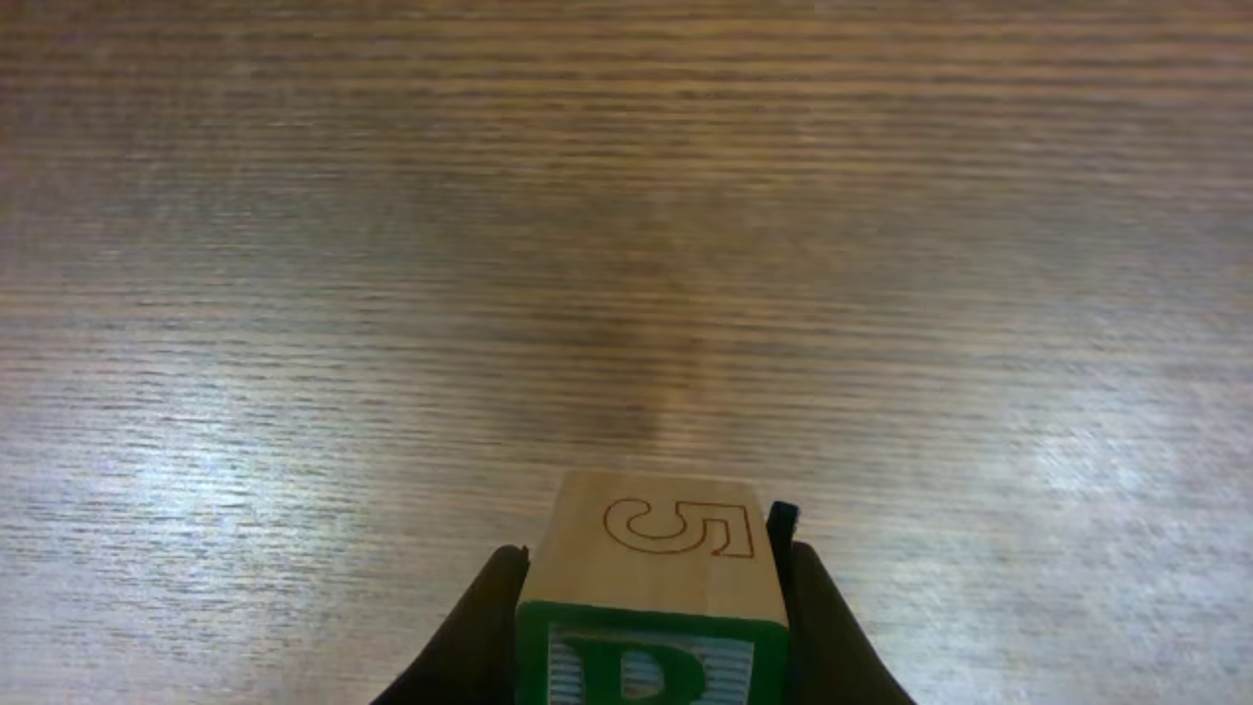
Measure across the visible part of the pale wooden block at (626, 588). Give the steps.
True size ≈ 3.0 cm
Opposite edges: (523, 588), (778, 588)
Apparent size = 778 - 523 = 255 px
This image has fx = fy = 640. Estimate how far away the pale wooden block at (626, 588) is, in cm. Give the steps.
Depth = focal length * true size / apparent size = 640 * 3.0 / 255 = 7.5 cm
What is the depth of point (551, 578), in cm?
7.4
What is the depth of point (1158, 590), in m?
0.12
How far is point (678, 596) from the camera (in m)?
0.07
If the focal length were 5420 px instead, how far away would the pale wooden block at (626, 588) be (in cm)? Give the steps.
Depth = focal length * true size / apparent size = 5420 * 3.0 / 255 = 63.8 cm
